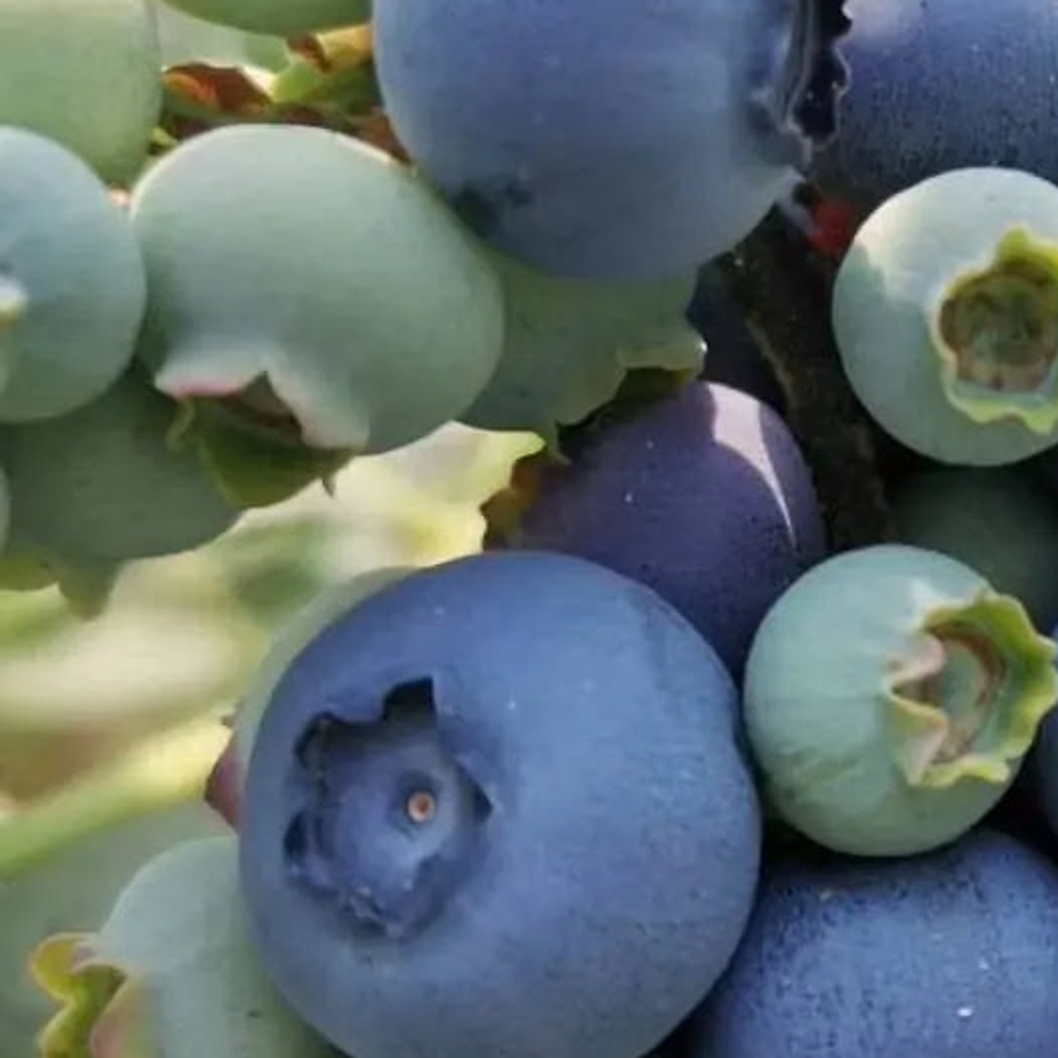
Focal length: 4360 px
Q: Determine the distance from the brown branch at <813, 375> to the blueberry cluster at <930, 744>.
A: 0.017 m
